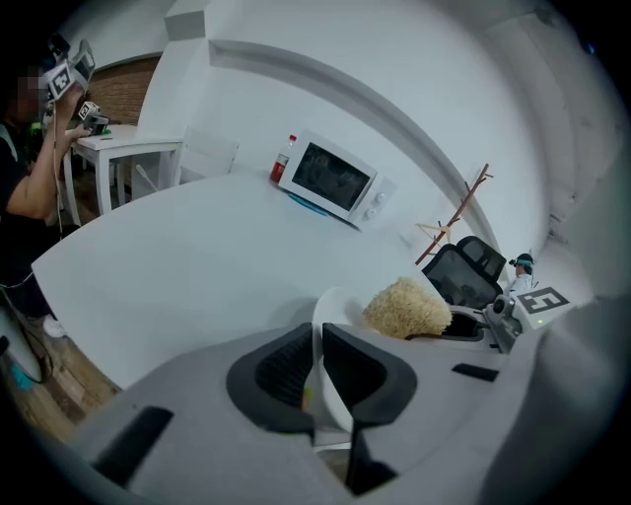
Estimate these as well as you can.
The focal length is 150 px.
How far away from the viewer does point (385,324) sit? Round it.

About 14 cm

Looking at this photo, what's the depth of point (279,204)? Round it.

About 44 cm

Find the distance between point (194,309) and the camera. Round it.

About 11 cm

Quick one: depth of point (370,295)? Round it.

About 28 cm

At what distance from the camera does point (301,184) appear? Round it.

About 55 cm

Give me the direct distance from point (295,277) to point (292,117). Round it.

About 104 cm

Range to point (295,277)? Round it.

About 22 cm

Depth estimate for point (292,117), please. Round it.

About 75 cm

